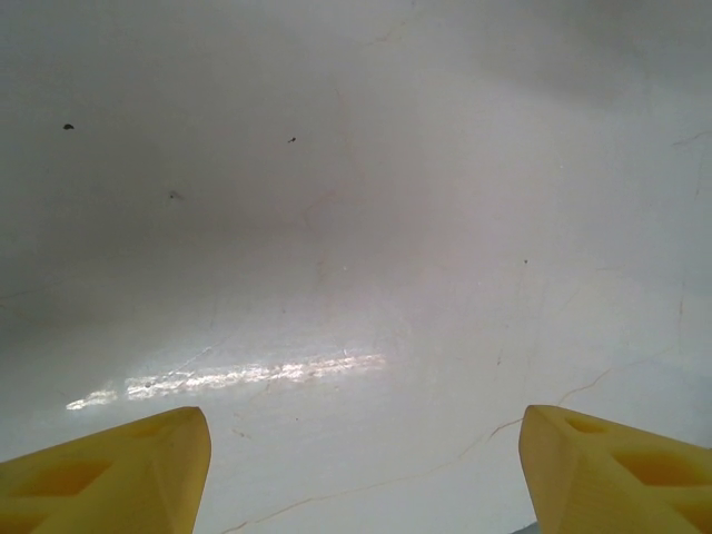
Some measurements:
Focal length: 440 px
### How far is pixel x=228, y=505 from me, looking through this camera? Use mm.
Somewhere near 147 millimeters.

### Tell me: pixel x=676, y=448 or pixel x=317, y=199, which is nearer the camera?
I'd say pixel x=676, y=448.

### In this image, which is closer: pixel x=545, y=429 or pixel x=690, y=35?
Pixel x=545, y=429, it seems.

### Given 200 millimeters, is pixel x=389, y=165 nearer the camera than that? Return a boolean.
True

